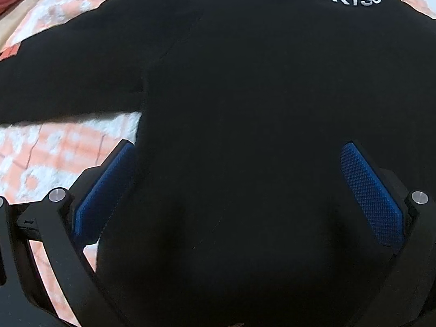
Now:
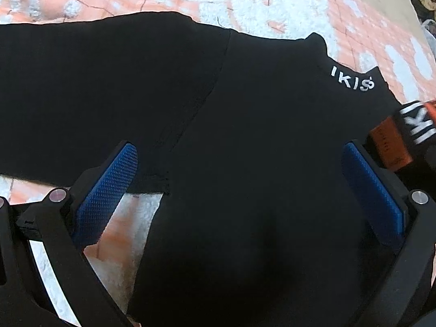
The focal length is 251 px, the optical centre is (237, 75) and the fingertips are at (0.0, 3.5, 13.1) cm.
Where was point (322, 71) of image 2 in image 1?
out of view
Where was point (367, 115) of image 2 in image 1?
[376, 24]
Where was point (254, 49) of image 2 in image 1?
out of view
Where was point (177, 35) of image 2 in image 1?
out of view
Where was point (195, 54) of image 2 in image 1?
[175, 3]
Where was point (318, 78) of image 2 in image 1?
[310, 2]
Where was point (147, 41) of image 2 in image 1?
[135, 3]
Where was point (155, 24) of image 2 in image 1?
out of view
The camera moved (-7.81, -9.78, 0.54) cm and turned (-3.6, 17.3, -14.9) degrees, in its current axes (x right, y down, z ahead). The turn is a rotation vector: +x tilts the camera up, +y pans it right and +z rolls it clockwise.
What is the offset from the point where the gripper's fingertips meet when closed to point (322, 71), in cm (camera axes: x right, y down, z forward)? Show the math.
In image 1: out of view, so can't triangulate
Depth ≈ 29.8 cm
Right of the camera ≈ 10.6 cm
Down from the camera ≈ -0.5 cm
Offset = (right, down, depth) - fingertips = (10.6, -0.5, 29.8) - (0.0, 3.5, 13.1) = (10.6, -4.0, 16.7) cm
Would the fingertips close on that exact spot? no
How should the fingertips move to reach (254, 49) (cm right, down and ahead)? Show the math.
In image 1: out of view, so can't triangulate
Depth ≈ 26.1 cm
Right of the camera = (x - centre x) * depth / focal length = (254 - 237) * 26.1 / 251 = 1.8 cm
Down from the camera = (y - centre y) * depth / focal length = (49 - 75) * 26.1 / 251 = -2.7 cm
Offset = (right, down, depth) - fingertips = (1.8, -2.7, 26.1) - (0.0, 3.5, 13.1) = (1.8, -6.2, 13.0) cm
Would the fingertips close on that exact spot? no
